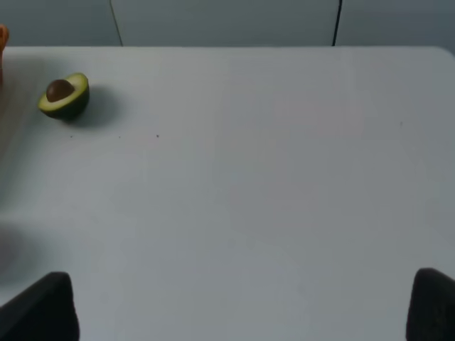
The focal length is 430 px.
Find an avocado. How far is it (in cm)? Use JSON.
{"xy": [63, 96], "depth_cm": 54.7}
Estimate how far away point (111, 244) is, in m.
0.45
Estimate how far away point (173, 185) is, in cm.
49.9
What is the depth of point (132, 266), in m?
0.44
